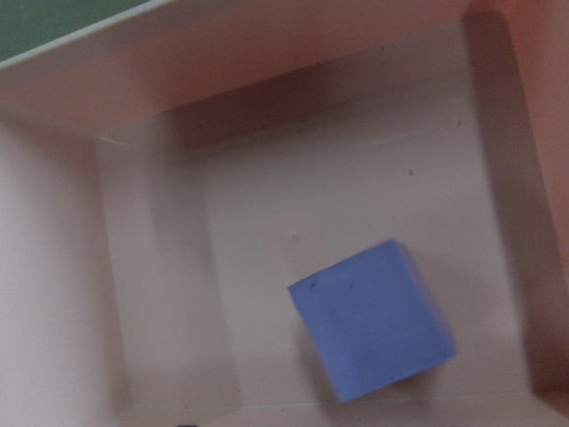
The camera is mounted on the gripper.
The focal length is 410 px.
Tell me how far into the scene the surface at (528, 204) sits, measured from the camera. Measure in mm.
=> Somewhere near 231 millimeters.
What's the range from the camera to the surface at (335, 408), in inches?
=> 10.2 inches from the camera.
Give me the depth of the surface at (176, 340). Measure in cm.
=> Maybe 30.0 centimeters.
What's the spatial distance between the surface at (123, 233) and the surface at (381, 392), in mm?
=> It's about 217 millimeters.
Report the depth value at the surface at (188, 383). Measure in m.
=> That's 0.297 meters.
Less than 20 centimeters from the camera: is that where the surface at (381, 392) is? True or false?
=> False.
